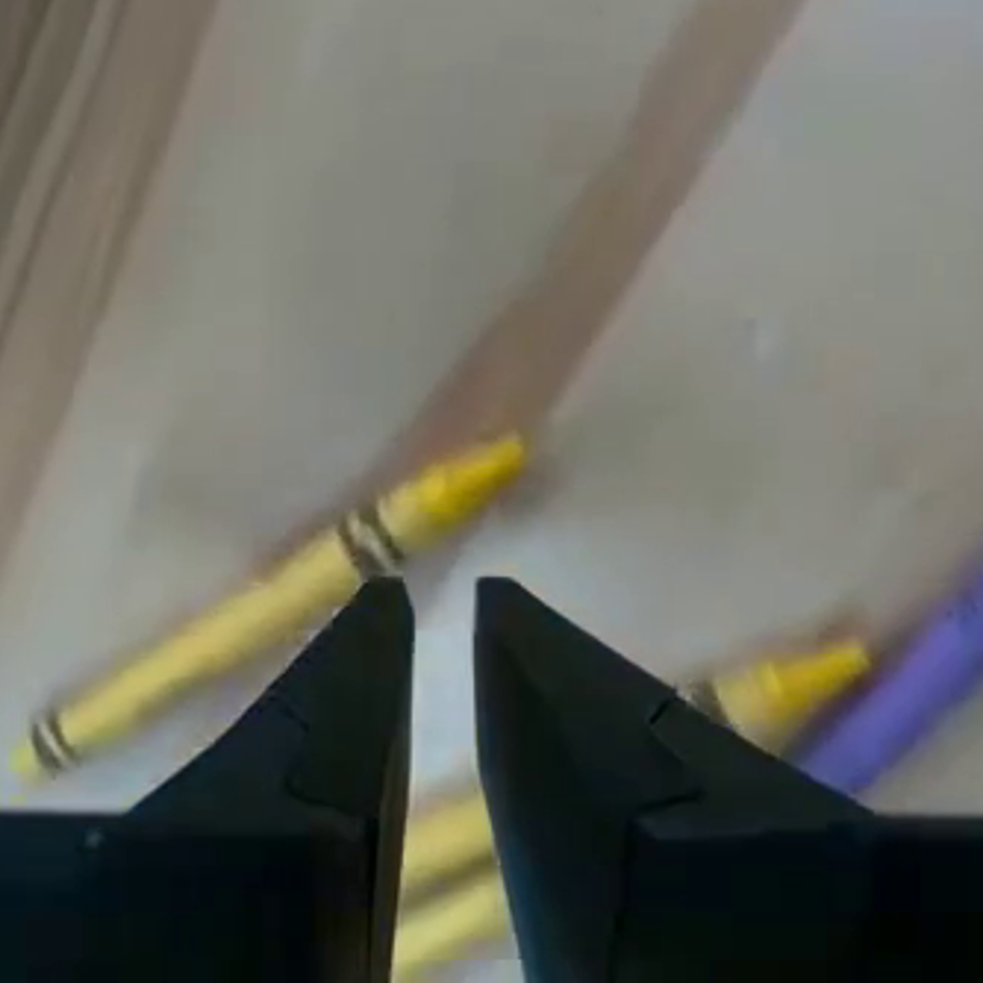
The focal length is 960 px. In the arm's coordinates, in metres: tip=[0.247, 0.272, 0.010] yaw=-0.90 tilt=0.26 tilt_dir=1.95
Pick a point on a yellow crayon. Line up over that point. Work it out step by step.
Yellow crayon: at (398, 525)
Where the gripper would land: (472, 570)
Error right in the picture ~ -0.010 m
Error up in the picture ~ 0.007 m
Picture right, in the arm's axes = (cos(yaw), sin(yaw)) = (cos(-0.90), sin(-0.90)) = (0.622, -0.783)
Picture up, in the arm's axes = (-sin(yaw), cos(yaw)) = (0.783, 0.622)
Move = error right * picture right + error up * picture up = -0.010 * (0.622, -0.783) + 0.007 * (0.783, 0.622) = (-0.001, 0.012) m
New position = tip + move = (0.247, 0.272) + (-0.001, 0.012) = (0.246, 0.284) m
Distance to move = sqrt((-0.001)**2 + 0.012**2) = 0.012 m
Lined up before the move (within 0.02 m)? 0.012 < 0.02, so yes
